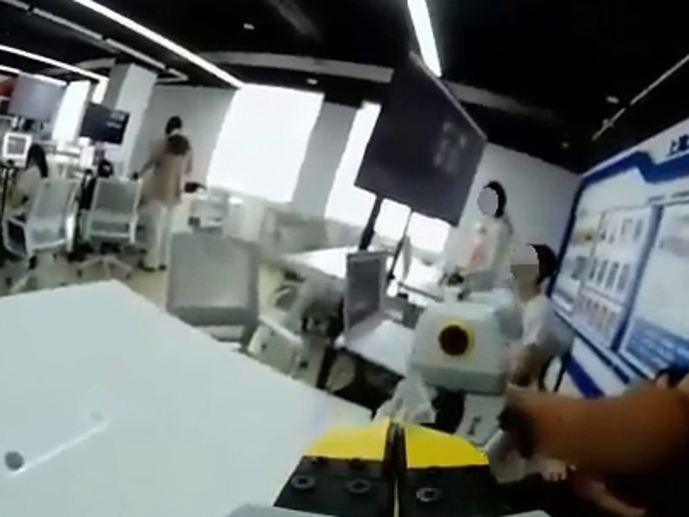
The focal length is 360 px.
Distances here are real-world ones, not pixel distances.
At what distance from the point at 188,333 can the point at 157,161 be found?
2837mm

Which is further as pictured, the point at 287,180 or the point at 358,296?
the point at 287,180

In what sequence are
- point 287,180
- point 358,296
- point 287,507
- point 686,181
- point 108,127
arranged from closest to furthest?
point 287,507
point 358,296
point 686,181
point 108,127
point 287,180

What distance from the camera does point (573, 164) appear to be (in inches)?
150.14

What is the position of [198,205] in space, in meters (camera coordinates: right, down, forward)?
(-1.733, -0.603, 3.991)

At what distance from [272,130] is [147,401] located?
4912 mm

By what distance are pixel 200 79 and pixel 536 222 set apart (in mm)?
5477

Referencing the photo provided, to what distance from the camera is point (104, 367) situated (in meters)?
0.65

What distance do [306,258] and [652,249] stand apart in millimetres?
2358

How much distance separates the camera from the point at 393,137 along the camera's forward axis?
0.80 metres

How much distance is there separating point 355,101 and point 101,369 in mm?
4791

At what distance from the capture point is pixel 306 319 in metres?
2.47

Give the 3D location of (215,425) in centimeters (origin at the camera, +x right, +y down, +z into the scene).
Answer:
(-26.5, 32.7, 63.2)

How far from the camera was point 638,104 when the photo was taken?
82.23 inches

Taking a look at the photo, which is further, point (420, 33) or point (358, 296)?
point (420, 33)

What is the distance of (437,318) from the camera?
9.55 inches

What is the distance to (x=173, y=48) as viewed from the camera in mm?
3496

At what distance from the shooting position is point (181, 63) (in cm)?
468.9

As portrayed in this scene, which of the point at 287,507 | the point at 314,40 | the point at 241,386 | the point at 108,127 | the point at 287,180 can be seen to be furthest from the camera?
the point at 287,180

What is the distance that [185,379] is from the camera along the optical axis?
0.74 m

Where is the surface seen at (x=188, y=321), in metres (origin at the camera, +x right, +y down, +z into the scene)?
(-0.651, 0.258, 1.384)

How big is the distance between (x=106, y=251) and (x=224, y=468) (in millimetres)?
3127

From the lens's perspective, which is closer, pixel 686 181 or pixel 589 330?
pixel 686 181
